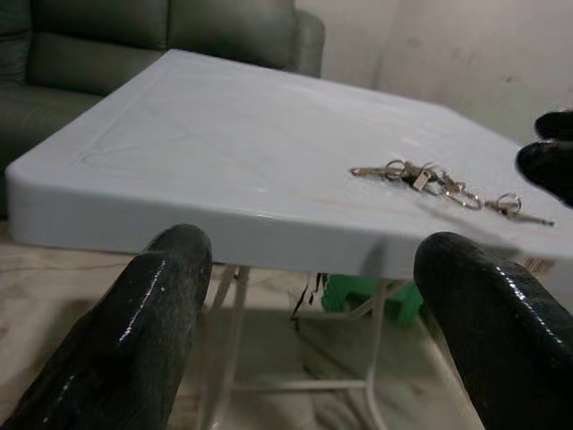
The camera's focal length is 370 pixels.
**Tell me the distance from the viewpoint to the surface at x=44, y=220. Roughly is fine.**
9 inches

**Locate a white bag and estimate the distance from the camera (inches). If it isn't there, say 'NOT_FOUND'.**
NOT_FOUND

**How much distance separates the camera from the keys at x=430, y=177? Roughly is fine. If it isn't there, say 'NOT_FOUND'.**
15 inches

